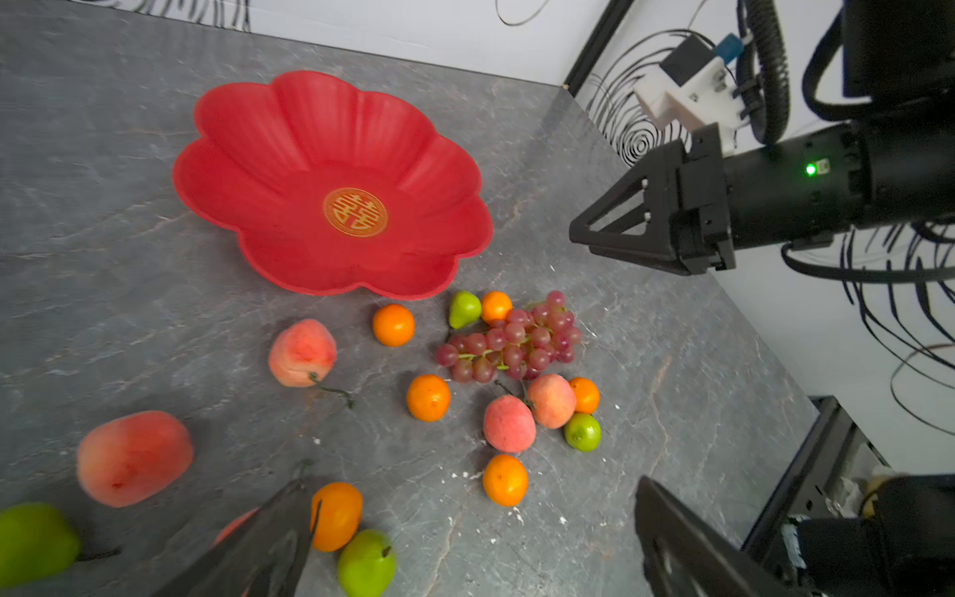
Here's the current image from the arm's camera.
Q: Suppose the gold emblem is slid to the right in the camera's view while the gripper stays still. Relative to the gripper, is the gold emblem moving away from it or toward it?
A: Toward it.
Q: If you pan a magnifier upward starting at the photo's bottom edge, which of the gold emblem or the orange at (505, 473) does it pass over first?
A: The orange.
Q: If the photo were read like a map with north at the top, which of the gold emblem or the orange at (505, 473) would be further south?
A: The orange.
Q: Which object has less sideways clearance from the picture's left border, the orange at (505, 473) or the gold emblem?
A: The gold emblem.
